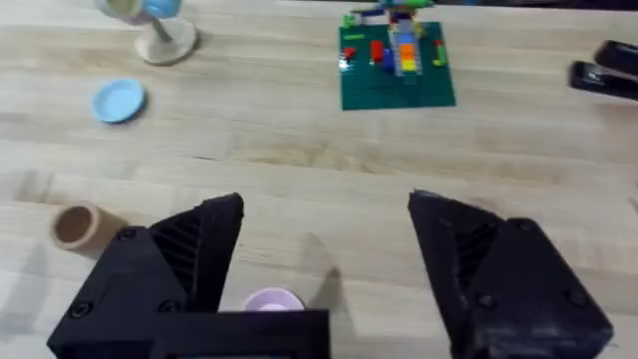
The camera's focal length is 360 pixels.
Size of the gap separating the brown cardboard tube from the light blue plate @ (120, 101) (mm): 148
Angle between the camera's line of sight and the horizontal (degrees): 65
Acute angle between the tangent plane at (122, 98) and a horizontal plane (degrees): 3
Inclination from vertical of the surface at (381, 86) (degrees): 89
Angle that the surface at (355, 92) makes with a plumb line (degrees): 88
